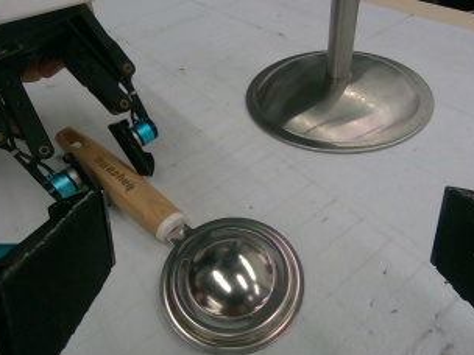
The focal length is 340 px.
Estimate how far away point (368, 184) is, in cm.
21.0
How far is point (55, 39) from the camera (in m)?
0.187
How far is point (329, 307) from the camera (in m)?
0.160
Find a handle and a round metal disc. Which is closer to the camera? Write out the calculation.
Handle: pixel (134, 196), depth ≈ 19.6 cm
Round metal disc: pixel (357, 112), depth ≈ 25.2 cm
Compare the depths: 19.6 < 25.2
Answer: handle
